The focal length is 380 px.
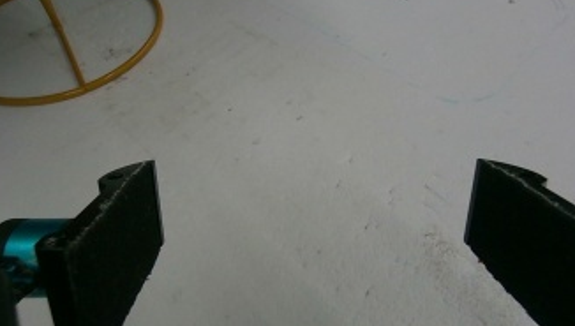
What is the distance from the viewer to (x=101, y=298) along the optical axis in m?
0.069

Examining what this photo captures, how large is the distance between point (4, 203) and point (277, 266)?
0.154 meters

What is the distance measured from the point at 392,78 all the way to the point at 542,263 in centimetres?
19.9

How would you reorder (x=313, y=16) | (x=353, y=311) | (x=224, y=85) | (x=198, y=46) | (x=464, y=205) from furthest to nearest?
(x=313, y=16) > (x=198, y=46) > (x=224, y=85) > (x=464, y=205) > (x=353, y=311)

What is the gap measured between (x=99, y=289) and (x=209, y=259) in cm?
11.9

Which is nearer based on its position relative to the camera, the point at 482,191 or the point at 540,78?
the point at 482,191

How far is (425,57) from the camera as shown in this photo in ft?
0.903

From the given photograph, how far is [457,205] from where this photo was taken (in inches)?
8.07

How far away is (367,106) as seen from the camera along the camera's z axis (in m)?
0.246

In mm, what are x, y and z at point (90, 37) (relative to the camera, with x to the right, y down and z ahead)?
(-152, -97, 288)

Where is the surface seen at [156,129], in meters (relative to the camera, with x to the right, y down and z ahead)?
(-0.081, -0.021, 0.234)

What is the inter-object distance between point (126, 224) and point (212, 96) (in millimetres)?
181

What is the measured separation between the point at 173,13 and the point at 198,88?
9.5 centimetres

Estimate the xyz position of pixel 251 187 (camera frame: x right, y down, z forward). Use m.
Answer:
(-0.020, 0.014, 0.210)

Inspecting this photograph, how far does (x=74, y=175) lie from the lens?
0.214 metres

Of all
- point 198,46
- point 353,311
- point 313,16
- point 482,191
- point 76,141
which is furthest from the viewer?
point 313,16

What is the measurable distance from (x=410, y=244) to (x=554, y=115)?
13.7 cm

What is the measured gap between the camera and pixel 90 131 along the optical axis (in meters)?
0.233

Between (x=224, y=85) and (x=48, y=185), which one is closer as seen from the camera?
(x=48, y=185)

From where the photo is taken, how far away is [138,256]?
85mm

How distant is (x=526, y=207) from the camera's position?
0.084 meters

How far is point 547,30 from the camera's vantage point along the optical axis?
0.969 feet

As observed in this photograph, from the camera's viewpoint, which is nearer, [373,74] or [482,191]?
[482,191]
